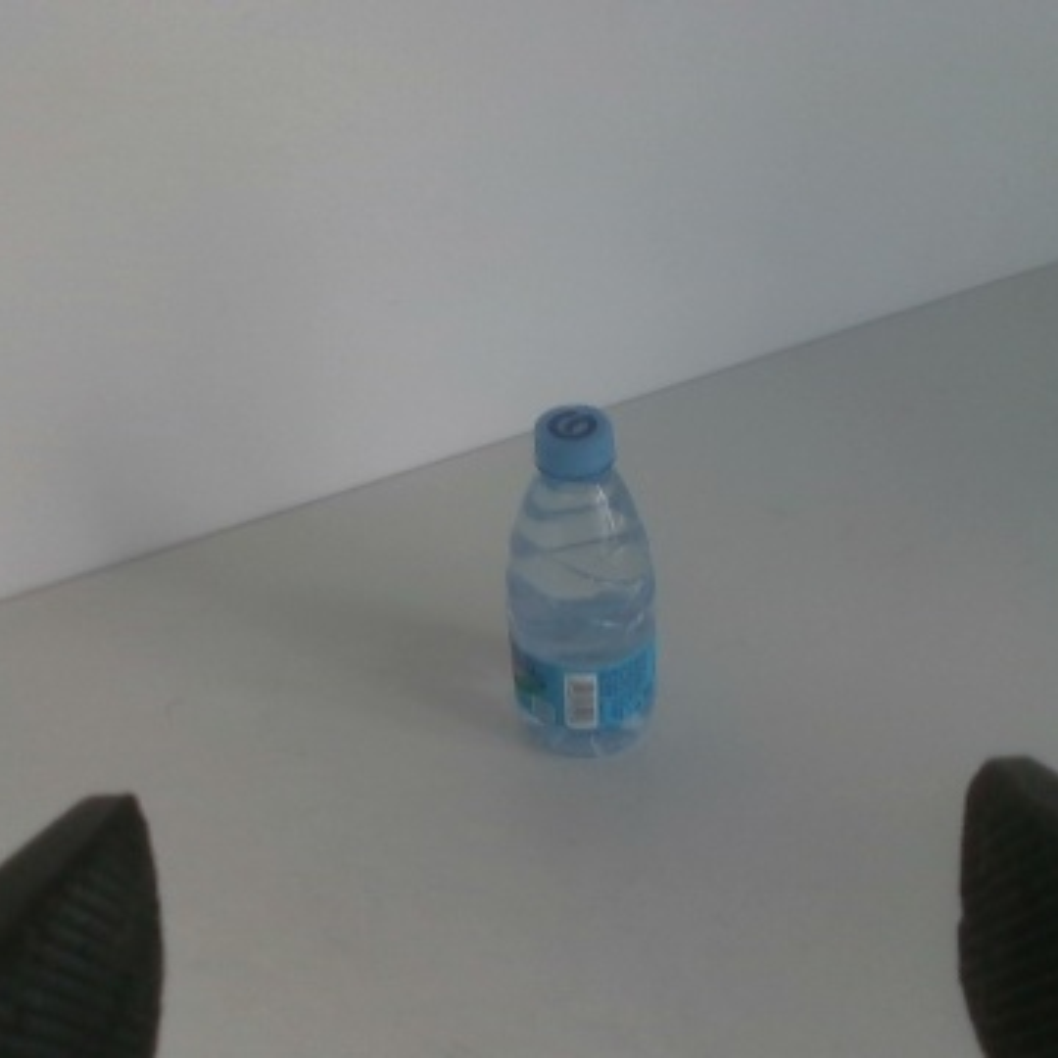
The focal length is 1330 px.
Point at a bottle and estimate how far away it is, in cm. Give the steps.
Location: (577, 542)
Endpoints: (506, 580), (653, 580)
Size in the image = 653 − 506 = 147 px
Real size ≈ 6.1 cm
Distance from the camera = focal length × real size / size in the image = 1330 × 6.1 / 147 = 55.2 cm
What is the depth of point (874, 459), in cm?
77.8
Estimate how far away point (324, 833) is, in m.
0.579
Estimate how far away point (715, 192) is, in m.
0.762
